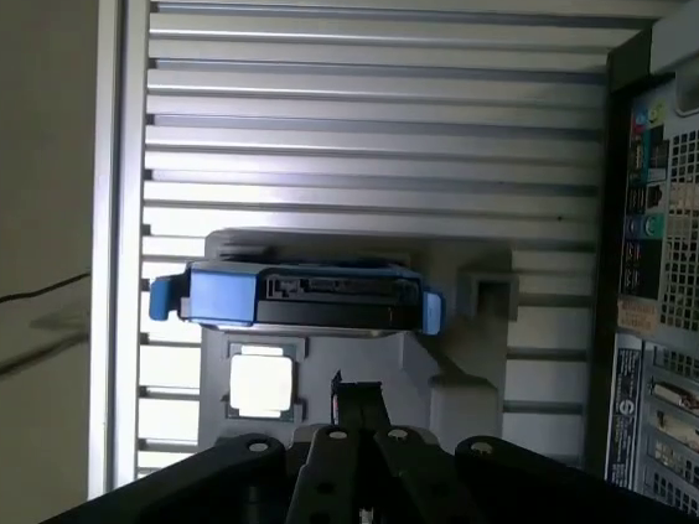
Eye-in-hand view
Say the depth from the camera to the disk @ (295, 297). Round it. The camera is separated from the disk @ (295, 297) by 20 cm.
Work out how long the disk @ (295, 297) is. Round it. The maximum extent of the disk @ (295, 297) is roughly 11 cm.
